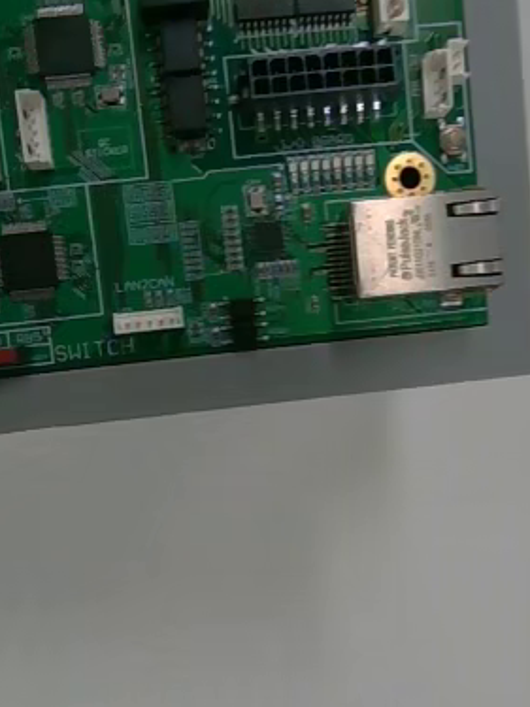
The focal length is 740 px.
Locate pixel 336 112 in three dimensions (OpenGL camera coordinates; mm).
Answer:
(13, 43, -138)

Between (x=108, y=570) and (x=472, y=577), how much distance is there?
14.1 centimetres

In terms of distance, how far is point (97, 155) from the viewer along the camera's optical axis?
0.453 feet

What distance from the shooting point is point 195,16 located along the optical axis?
136 millimetres

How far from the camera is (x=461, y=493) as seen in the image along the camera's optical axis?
11.04 inches

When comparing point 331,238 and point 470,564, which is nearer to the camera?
point 331,238

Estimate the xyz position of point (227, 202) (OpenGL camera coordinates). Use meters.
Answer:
(-0.007, 0.027, -0.139)

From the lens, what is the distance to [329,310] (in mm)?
140

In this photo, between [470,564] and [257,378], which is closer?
[257,378]

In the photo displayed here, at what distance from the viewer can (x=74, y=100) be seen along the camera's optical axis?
0.453ft

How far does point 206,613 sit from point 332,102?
0.203 m

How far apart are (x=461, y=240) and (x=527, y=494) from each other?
0.184 m

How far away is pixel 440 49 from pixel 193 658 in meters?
0.227

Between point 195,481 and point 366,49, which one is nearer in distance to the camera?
point 366,49

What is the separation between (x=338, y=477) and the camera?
0.280 metres

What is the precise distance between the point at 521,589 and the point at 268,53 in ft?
0.736

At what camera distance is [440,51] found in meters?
0.140

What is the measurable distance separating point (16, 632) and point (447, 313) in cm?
21.9

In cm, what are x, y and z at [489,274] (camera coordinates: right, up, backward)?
(3.8, 1.3, -12.7)

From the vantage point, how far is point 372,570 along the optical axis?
278 millimetres

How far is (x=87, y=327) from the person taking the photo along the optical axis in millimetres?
138
